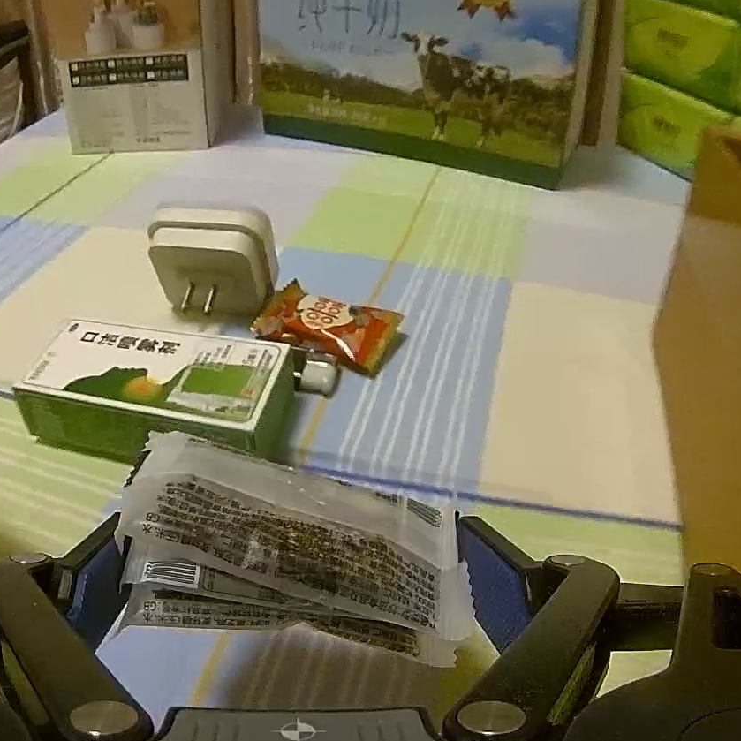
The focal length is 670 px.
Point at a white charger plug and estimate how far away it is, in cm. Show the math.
Location: (212, 258)
Edge pixels: (151, 260), (276, 263)
Apparent span = sqrt((276 - 151)^2 + (263 - 260)^2) = 125 px
Physical span: about 6.5 cm
Distance from the camera = focal length * physical span / apparent span = 670 * 6.5 / 125 = 34.8 cm
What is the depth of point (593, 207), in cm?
46.2
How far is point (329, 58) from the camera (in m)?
0.507
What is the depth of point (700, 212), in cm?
25.6
